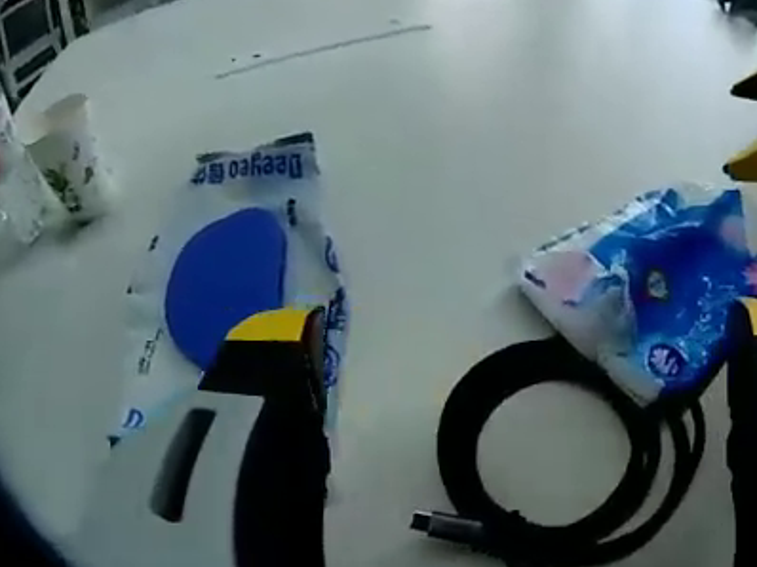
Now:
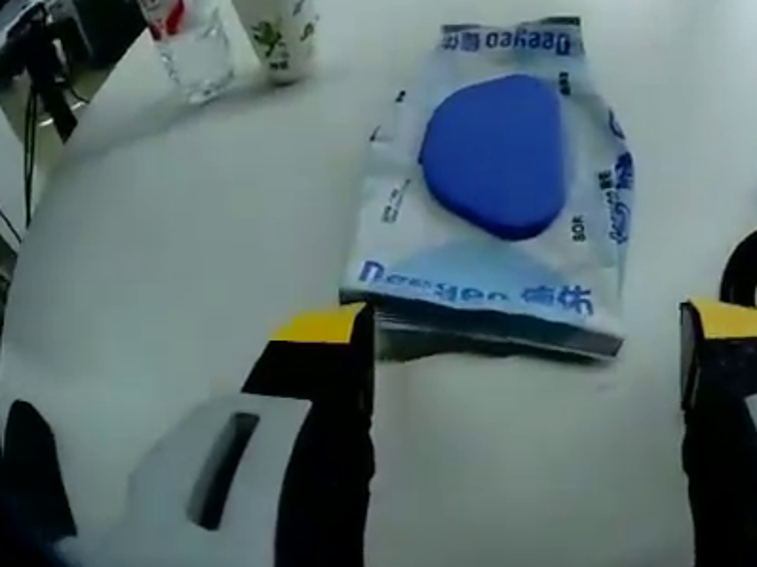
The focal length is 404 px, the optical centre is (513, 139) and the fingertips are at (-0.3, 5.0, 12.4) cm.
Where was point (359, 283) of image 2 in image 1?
[123, 430]
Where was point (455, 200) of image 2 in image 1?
[189, 351]
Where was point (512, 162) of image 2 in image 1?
[233, 309]
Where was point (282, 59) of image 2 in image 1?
[75, 203]
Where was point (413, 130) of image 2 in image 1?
[162, 278]
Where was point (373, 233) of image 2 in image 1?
[133, 383]
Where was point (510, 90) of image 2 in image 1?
[241, 226]
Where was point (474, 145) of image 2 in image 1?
[207, 291]
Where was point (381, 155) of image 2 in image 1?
[136, 307]
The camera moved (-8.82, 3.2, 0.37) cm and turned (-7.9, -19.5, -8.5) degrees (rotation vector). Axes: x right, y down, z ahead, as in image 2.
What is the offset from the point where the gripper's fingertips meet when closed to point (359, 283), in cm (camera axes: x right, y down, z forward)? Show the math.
In image 1: (123, 430)
Lens distortion: too large to triangulate
Depth ≈ 13.4 cm
Right of the camera ≈ -5.7 cm
Down from the camera ≈ 5.3 cm
From the fingertips = (right, down, depth) - fingertips = (-5.7, 5.3, 13.4) - (-0.3, 5.0, 12.4) = (-5.4, 0.3, 1.0) cm
Between the fingers? no
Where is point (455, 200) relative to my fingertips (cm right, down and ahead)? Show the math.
In image 1: (189, 351)
Lens distortion: too large to triangulate
Depth ≈ 17.8 cm
Right of the camera = (x - centre x) × depth / focal length = (455 - 513) × 17.8 / 404 = -2.6 cm
Down from the camera = (y - centre y) × depth / focal length = (200 - 139) × 17.8 / 404 = 2.7 cm
From the fingertips = (right, down, depth) - fingertips = (-2.6, 2.7, 17.8) - (-0.3, 5.0, 12.4) = (-2.3, -2.3, 5.4) cm
Between the fingers? no
